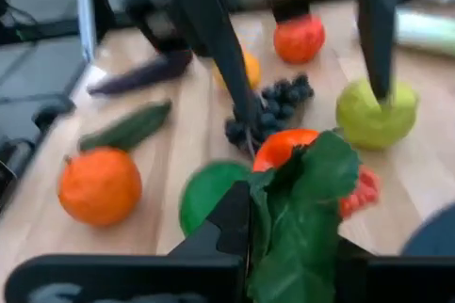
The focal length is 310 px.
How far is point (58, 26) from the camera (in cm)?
66.3
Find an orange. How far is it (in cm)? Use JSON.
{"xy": [101, 183], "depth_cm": 26.5}
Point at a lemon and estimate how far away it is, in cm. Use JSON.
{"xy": [376, 124], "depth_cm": 28.7}
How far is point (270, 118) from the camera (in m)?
0.317
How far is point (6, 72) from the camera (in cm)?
245.8
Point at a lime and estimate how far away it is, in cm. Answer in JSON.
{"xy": [212, 180], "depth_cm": 25.0}
